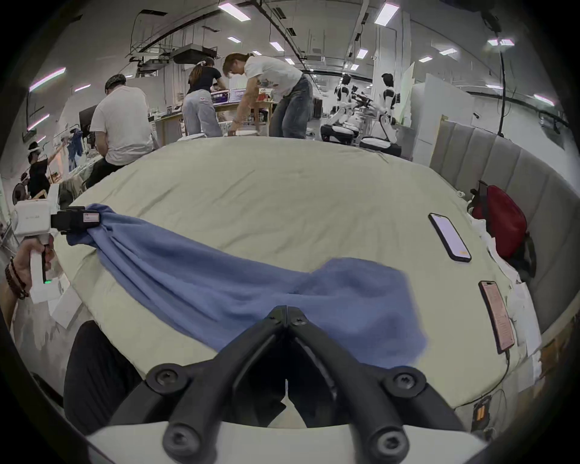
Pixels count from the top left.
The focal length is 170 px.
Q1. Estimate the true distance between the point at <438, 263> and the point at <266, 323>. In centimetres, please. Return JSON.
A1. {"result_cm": 33}

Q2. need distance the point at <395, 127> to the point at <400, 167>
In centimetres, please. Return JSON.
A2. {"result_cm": 249}

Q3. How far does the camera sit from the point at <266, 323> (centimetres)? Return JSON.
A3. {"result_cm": 8}

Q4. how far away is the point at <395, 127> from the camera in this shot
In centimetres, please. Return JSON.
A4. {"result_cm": 223}

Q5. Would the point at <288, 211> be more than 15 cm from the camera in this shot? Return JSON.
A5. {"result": true}

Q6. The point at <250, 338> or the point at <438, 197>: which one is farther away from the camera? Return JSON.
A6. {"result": "point at <438, 197>"}

